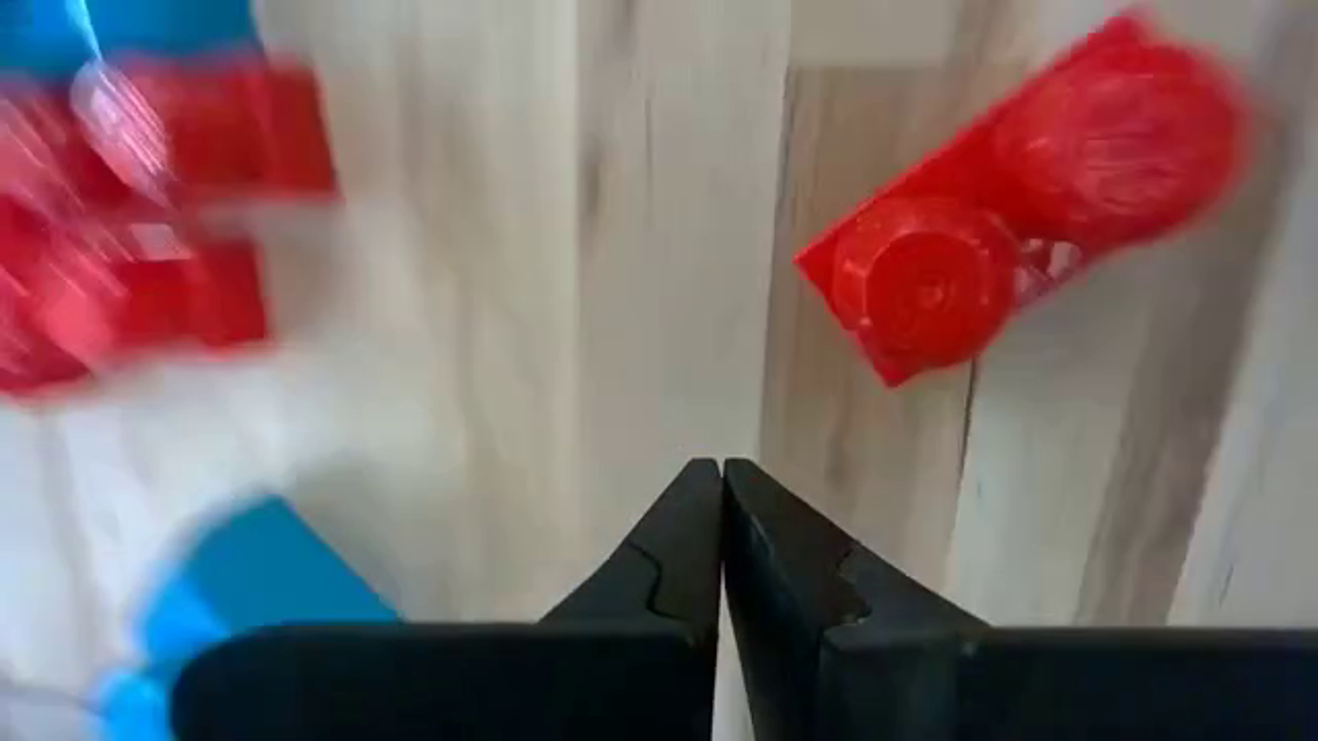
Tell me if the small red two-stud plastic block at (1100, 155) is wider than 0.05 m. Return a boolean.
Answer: False
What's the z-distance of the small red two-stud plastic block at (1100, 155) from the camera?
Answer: Approximately 0.092 m.
